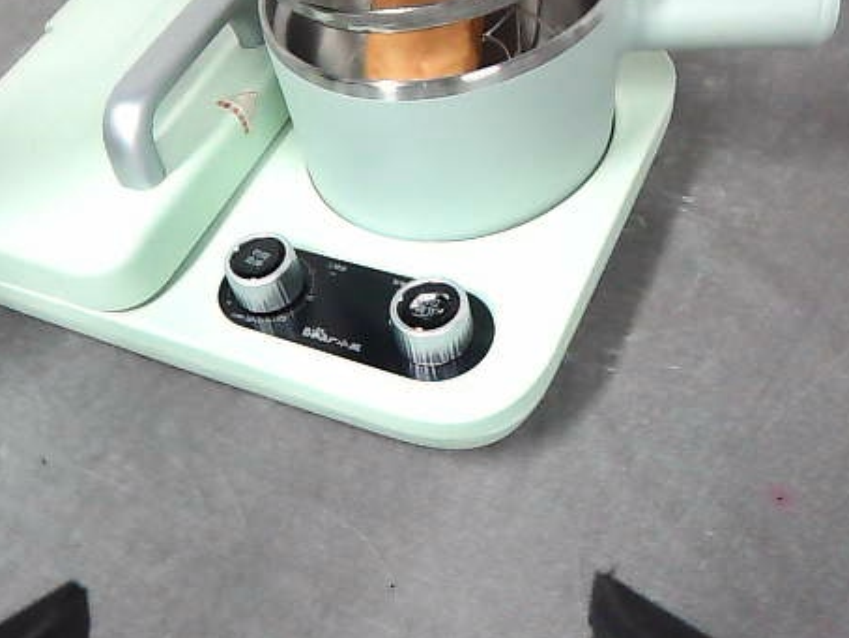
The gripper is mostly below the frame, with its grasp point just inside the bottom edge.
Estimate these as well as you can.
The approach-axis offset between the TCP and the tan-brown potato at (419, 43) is 0.273 m.
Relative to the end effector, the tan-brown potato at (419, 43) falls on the right.
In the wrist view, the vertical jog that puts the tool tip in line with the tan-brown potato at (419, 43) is 0.085 m up.
